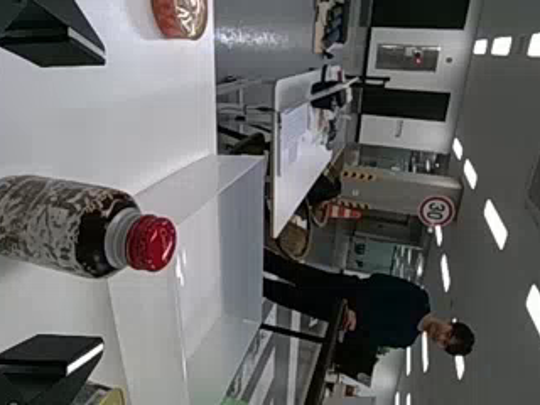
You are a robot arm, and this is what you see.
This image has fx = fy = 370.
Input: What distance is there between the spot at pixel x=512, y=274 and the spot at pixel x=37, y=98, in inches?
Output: Close to 208.0 in.
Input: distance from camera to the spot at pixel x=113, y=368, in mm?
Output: 440 mm from the camera.
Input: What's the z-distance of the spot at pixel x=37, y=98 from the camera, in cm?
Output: About 29.7 cm.
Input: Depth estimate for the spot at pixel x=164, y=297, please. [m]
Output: It's 0.377 m away.
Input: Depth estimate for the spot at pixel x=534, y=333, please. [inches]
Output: The spot at pixel x=534, y=333 sits about 144.1 in away.
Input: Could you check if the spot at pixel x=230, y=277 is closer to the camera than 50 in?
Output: yes
